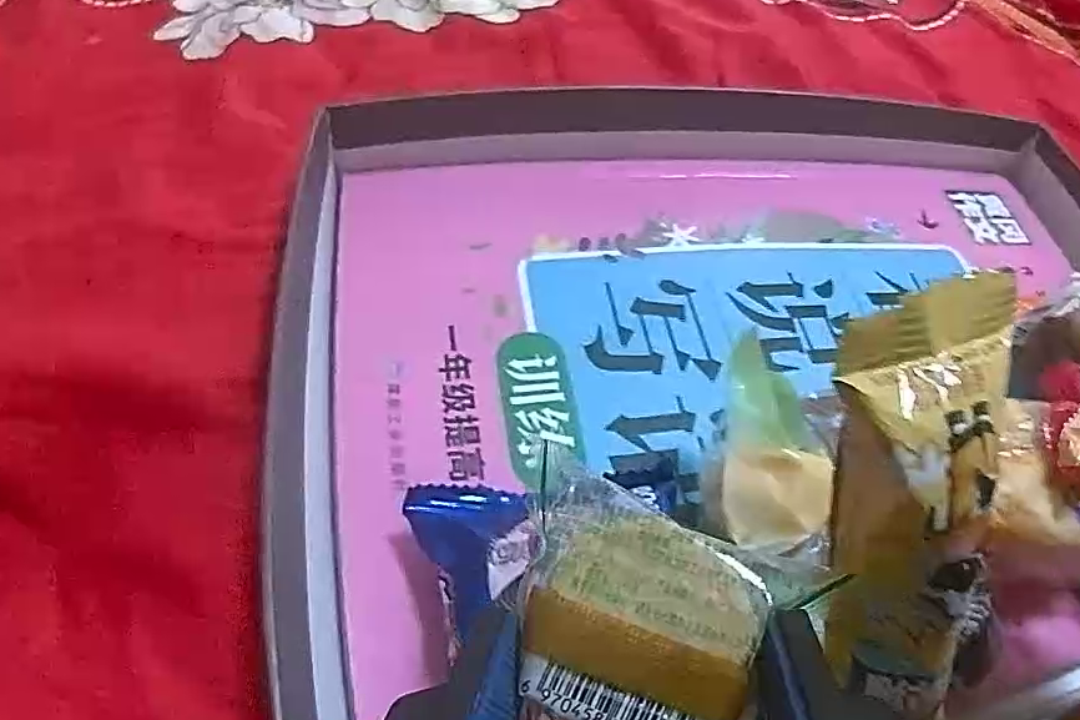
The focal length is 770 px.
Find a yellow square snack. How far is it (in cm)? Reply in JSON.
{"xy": [640, 603], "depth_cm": 11.7}
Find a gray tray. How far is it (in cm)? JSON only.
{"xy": [536, 125], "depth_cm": 25.2}
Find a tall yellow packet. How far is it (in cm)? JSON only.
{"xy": [924, 372], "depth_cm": 11.1}
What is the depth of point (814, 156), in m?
0.290
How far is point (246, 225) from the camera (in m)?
0.219
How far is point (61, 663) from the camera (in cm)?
14.5
